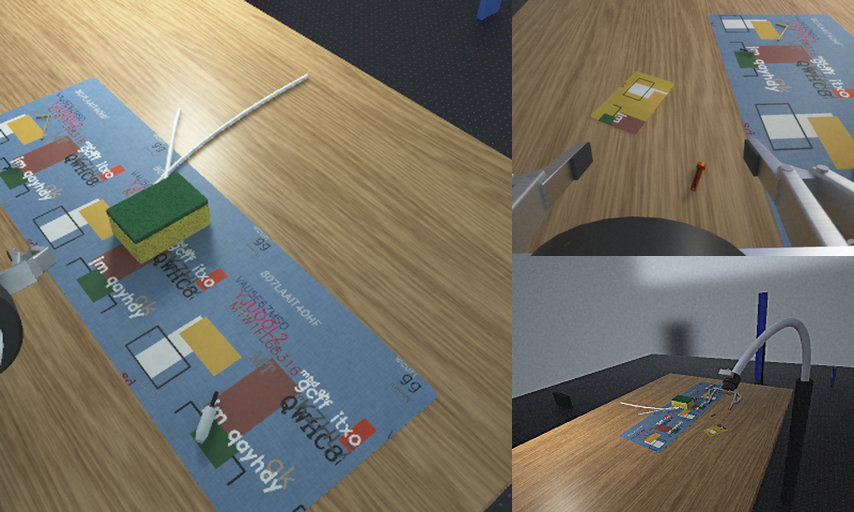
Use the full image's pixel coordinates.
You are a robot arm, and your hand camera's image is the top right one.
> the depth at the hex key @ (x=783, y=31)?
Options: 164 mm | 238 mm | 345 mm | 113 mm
345 mm
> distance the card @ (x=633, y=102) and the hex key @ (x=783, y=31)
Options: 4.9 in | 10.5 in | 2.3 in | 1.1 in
10.5 in
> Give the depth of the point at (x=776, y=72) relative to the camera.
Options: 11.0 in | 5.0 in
11.0 in
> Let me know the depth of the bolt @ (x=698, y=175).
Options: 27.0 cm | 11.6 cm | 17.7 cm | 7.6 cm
17.7 cm
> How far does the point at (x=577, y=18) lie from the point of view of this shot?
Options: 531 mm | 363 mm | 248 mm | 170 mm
363 mm
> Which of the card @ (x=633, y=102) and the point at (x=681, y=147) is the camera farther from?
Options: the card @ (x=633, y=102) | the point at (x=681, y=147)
the card @ (x=633, y=102)
